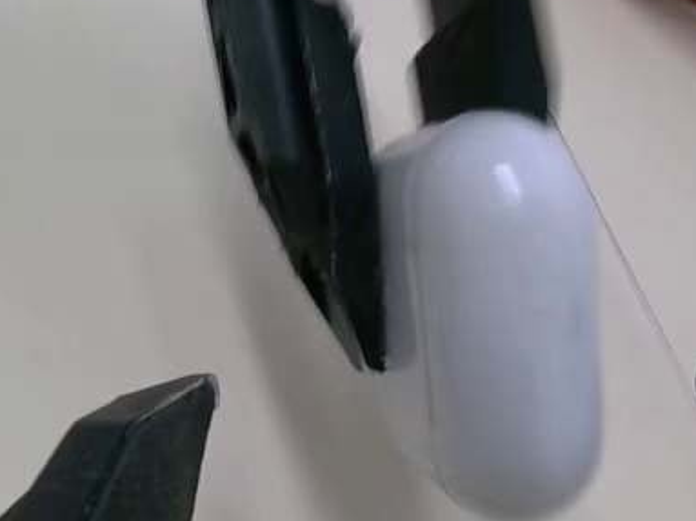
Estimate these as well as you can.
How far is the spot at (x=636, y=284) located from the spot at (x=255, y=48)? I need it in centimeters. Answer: 22.6 cm
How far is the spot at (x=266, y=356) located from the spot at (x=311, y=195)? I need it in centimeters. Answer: 12.3 cm
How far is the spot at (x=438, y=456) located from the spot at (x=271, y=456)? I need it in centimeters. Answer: 11.0 cm
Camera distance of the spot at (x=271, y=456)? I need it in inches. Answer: 7.7 in
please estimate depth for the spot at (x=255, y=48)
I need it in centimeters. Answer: 10.0 cm
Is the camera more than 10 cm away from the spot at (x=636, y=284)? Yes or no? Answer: Yes
